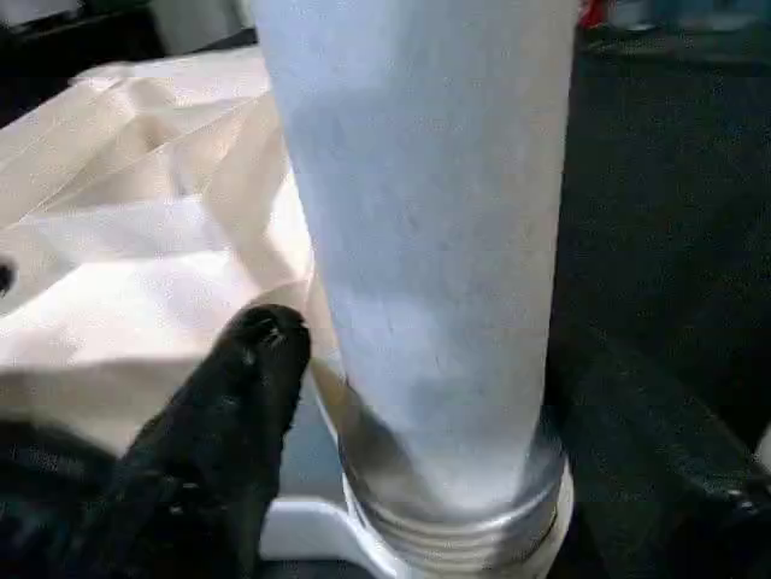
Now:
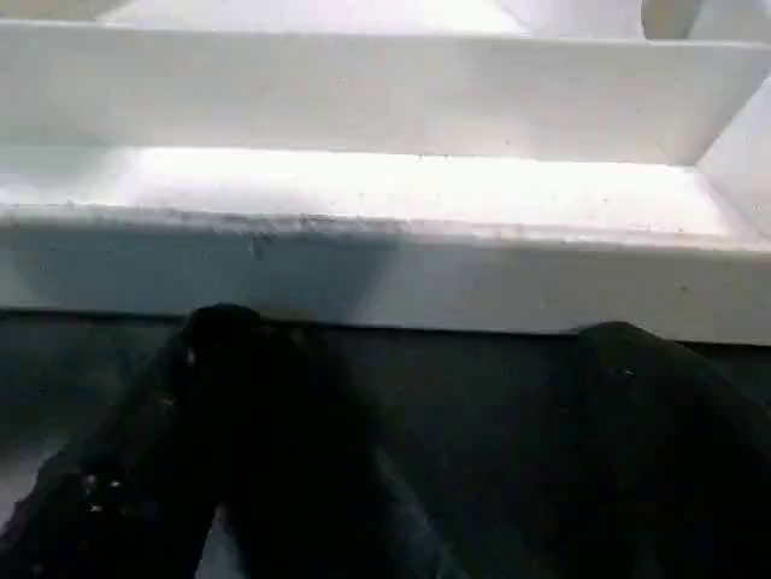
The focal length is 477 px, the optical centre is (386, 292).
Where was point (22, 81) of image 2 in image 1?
[13, 358]
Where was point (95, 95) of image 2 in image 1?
[61, 356]
